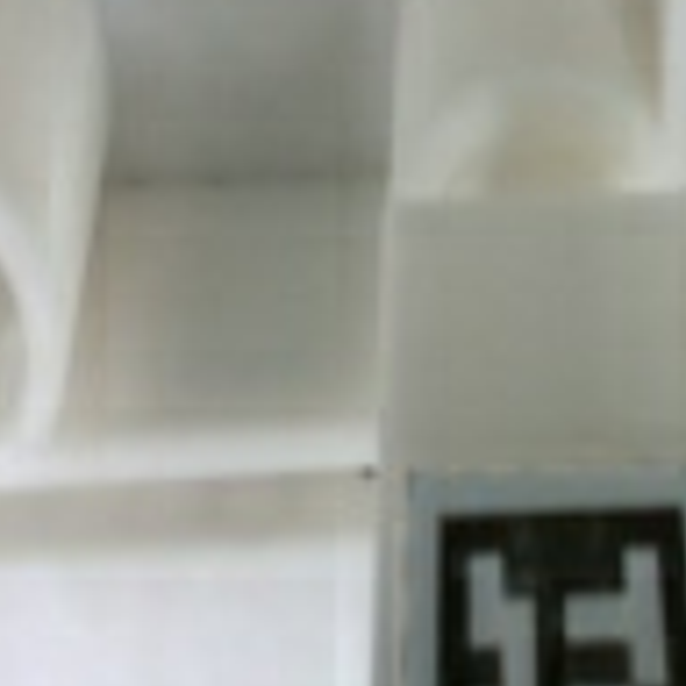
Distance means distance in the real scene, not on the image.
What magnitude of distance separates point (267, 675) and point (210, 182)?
38 mm

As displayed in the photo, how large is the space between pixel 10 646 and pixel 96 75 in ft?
0.14

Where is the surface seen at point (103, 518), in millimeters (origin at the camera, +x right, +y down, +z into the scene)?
(-29, 12, 145)

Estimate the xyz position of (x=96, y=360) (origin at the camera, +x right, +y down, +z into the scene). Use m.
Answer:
(-0.030, 0.001, 0.145)

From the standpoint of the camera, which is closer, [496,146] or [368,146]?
[496,146]

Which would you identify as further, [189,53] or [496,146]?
[189,53]

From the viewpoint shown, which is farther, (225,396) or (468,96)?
(225,396)

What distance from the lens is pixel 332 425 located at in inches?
5.40

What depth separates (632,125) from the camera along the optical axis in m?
0.11

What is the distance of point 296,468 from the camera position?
0.458 ft

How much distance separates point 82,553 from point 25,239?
2.8 centimetres

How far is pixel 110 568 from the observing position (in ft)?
0.48

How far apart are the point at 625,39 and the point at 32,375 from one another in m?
0.07

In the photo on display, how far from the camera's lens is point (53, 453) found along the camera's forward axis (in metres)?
0.14

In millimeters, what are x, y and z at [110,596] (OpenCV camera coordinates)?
(-29, 18, 148)

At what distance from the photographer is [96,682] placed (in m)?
0.15

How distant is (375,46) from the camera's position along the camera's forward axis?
0.470 ft

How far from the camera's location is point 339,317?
143 mm

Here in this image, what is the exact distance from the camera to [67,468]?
0.14m

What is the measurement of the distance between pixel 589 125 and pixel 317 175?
49 millimetres

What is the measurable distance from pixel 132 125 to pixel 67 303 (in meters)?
0.02
